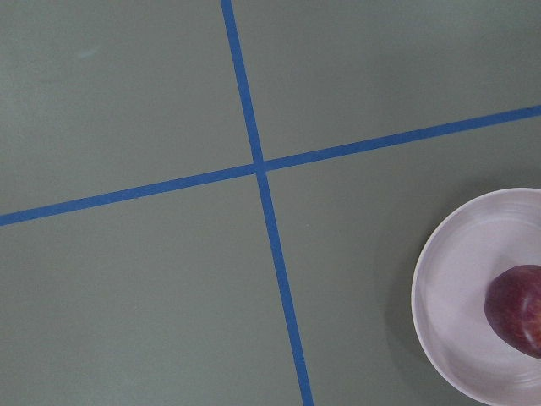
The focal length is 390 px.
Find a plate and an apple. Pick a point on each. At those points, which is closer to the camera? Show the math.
Plate: pixel (491, 234), depth ≈ 37.3 cm
Apple: pixel (513, 293), depth ≈ 32.6 cm
Compare the depths: 32.6 < 37.3
Closer to the camera: apple
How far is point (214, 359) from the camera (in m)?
0.381
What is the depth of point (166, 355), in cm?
38.1
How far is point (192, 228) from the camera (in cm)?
38.2
